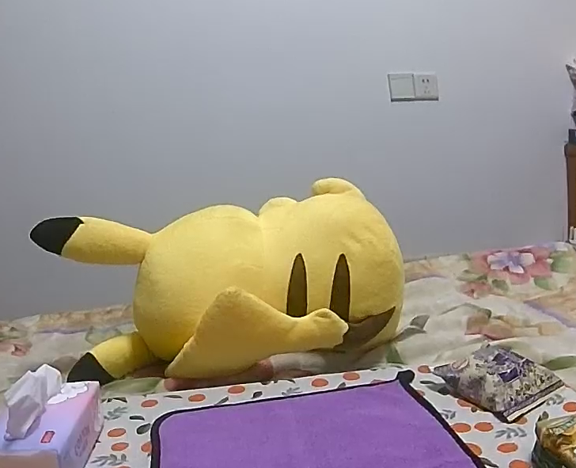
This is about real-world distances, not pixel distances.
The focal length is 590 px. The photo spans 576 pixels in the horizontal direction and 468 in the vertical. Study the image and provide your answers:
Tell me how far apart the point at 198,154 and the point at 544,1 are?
1399 mm

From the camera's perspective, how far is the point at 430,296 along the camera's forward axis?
1.049 m

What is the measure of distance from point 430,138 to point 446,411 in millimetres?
1463

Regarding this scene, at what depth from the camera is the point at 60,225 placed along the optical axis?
0.775 meters

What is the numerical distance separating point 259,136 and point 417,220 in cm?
59.4

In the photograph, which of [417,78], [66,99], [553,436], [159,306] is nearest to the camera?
[553,436]

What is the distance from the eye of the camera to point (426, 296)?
1050 millimetres

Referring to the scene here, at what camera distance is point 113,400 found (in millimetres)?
684

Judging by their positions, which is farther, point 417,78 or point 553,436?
point 417,78

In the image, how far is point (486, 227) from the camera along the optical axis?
2.015 metres

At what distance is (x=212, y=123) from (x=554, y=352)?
1.323m

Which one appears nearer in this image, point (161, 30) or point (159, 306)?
point (159, 306)

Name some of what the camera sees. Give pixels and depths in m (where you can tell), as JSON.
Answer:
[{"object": "purple towel", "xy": [306, 454], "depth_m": 0.529}, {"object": "purple packet", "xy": [499, 378], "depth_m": 0.607}, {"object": "yellow plush", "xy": [259, 288]}, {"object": "tissue box", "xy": [41, 445], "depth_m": 0.454}]

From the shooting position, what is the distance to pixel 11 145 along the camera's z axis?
1.726 meters

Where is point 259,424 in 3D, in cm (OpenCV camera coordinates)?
(-2.8, 19.8, 59.2)

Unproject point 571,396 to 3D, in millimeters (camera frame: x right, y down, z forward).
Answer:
(333, 169, 606)

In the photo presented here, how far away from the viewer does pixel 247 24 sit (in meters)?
1.799

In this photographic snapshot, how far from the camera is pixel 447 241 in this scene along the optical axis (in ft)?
6.568
